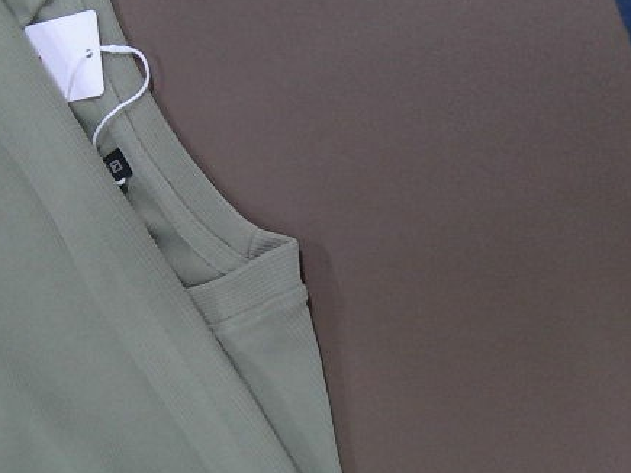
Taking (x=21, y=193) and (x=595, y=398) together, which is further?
(x=21, y=193)

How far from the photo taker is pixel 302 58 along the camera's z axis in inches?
11.14

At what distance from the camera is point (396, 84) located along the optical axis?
0.895ft

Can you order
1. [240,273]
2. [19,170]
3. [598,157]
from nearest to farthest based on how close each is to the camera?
1. [598,157]
2. [240,273]
3. [19,170]

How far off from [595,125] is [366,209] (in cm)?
9.2

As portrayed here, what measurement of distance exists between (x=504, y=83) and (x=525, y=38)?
0.060 feet

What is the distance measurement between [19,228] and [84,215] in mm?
40

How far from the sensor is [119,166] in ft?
1.00

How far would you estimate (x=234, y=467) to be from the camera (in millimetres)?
292

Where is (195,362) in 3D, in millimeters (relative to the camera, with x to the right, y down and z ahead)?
(-53, 55, 294)

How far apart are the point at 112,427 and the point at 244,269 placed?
3.91 inches

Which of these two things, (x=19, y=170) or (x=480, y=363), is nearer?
(x=480, y=363)

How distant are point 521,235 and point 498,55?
70 mm

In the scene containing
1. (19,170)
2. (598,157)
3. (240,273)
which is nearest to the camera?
(598,157)

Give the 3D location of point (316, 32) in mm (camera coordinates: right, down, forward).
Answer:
(1, -85, 281)

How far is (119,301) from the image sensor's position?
0.30 m

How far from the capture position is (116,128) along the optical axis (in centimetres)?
30.5

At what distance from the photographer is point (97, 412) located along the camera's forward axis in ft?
1.02

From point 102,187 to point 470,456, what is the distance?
0.19 m

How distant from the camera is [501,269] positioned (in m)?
0.27

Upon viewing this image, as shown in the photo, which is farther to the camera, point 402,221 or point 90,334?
point 90,334

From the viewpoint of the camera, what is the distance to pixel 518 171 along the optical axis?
0.26m

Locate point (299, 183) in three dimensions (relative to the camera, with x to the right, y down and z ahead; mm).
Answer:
(-7, -23, 284)
